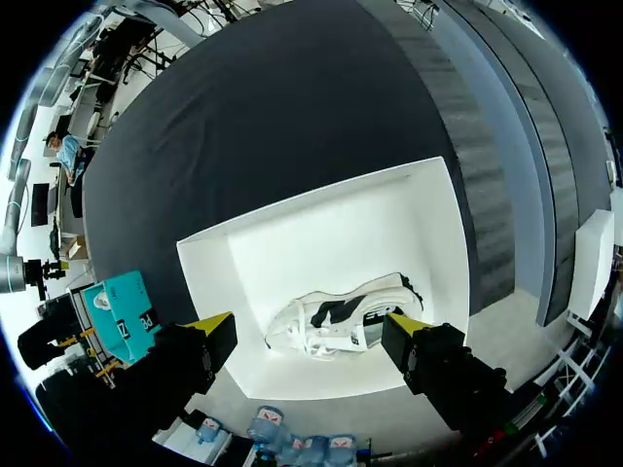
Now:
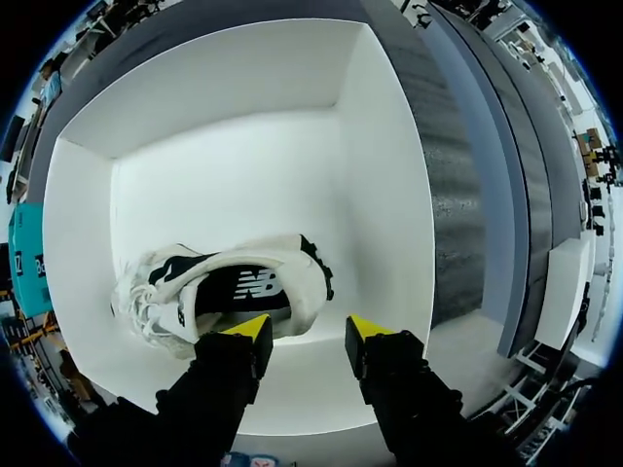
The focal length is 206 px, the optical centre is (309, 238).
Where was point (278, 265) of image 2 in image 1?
[401, 304]
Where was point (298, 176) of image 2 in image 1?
[392, 235]
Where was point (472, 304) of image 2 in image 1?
[507, 291]
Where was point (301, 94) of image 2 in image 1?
[385, 178]
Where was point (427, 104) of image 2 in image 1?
[467, 145]
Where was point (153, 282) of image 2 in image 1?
[318, 324]
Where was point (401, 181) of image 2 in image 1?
[457, 261]
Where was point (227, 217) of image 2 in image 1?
[350, 269]
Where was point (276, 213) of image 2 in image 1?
[382, 262]
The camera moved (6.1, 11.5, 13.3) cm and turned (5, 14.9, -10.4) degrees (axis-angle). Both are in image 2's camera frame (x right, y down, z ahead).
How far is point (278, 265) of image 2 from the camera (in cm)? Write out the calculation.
In image 1: (401, 304)
Lens distortion: too large to triangulate
Depth by eye: about 14.0 cm
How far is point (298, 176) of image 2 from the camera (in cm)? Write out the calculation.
In image 1: (392, 235)
Lens distortion: small
With the camera's turn undone = (392, 235) rotated by (-5, -14.9, 10.4) degrees = (333, 262)
Shift in y = 262 - 176 = 86 px
Pixels from centre = 262 - 238 = 24 px
Depth = (focal length * move down - pixels from centre * move ahead) / shift = (206 * 11.5 - 24 * 13.3) / 86 = (2369 - 319.2) / 86 = 2049.8 / 86 = 23.8 cm
